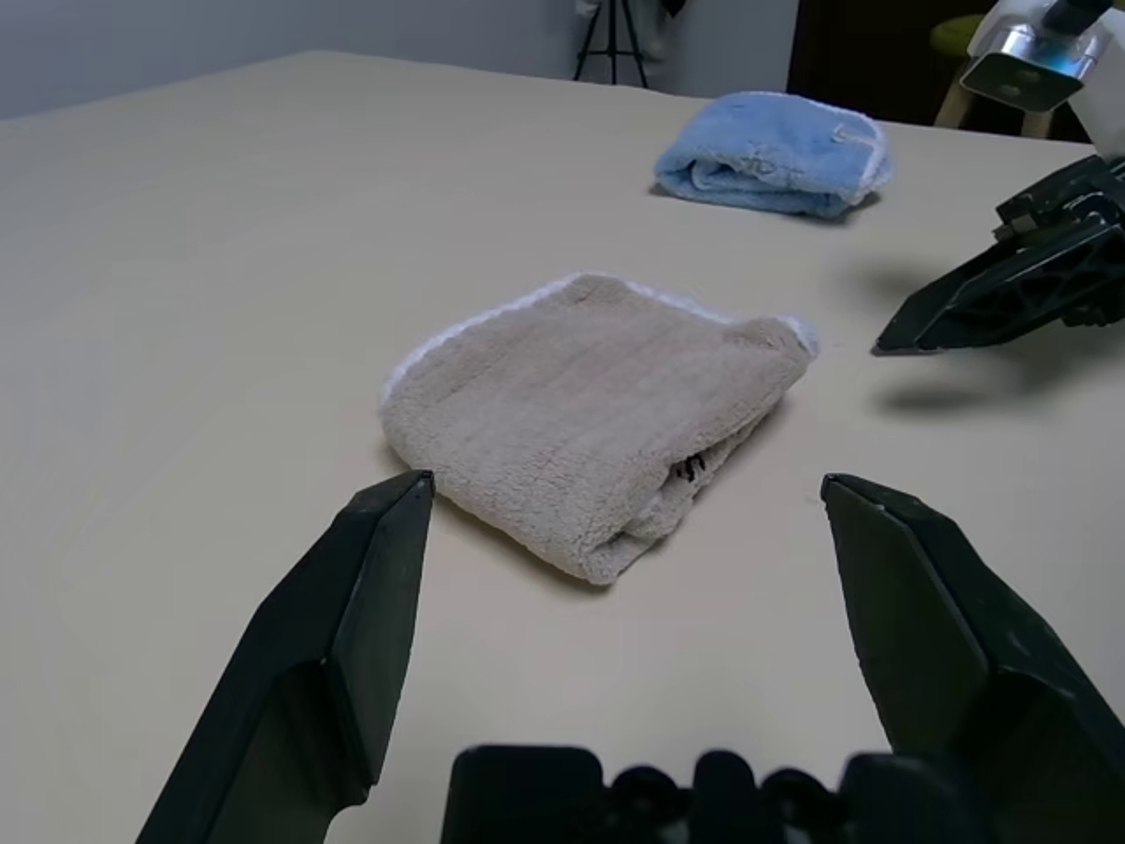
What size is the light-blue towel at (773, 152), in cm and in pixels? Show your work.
True size ≈ 16.3 cm
Opposite edges: (677, 139), (891, 168)
Apparent size = √((891 − 677)² + (168 − 139)²) = 216 px
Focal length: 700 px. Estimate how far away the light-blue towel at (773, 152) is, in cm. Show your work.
Distance from the camera = focal length × true size ÷ apparent size = 700 × 16.3 ÷ 216 = 52.8 cm
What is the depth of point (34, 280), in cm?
47.4
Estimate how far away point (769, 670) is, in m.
0.221
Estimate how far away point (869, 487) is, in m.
0.110
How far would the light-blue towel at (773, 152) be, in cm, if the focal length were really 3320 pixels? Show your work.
Distance from the camera = focal length × true size ÷ apparent size = 3320 × 16.3 ÷ 216 = 250.5 cm
